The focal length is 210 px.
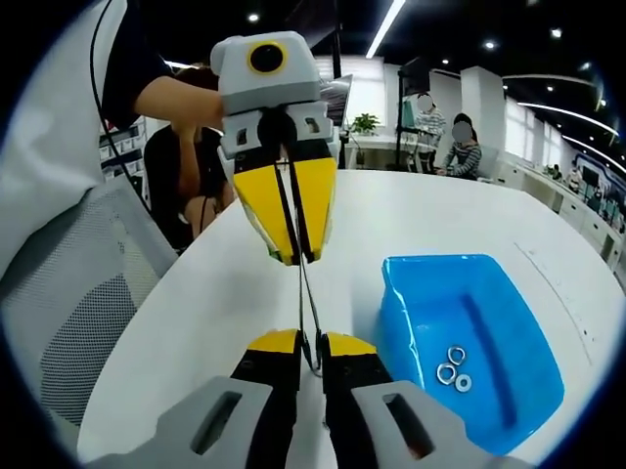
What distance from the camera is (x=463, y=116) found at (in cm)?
134.8

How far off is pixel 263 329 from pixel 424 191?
48.3cm

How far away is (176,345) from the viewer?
0.138 meters

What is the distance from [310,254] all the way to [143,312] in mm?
226

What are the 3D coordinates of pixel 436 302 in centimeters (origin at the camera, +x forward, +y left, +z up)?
(16.7, -11.8, -6.2)

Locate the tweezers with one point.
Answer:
[305, 311]

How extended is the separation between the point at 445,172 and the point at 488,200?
1.599 metres

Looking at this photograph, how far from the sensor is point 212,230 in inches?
12.81

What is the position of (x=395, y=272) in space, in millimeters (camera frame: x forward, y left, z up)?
(155, -65, -27)

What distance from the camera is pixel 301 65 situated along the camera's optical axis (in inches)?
4.40

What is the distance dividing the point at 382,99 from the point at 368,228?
4.323m

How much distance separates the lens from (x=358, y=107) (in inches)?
137.70

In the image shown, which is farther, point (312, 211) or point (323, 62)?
point (323, 62)

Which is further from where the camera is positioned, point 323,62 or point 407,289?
point 323,62

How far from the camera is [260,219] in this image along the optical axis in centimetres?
7.7

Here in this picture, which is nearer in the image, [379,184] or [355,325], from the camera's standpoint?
[355,325]

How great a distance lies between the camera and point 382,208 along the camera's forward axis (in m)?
0.371

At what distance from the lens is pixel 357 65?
3.038 meters
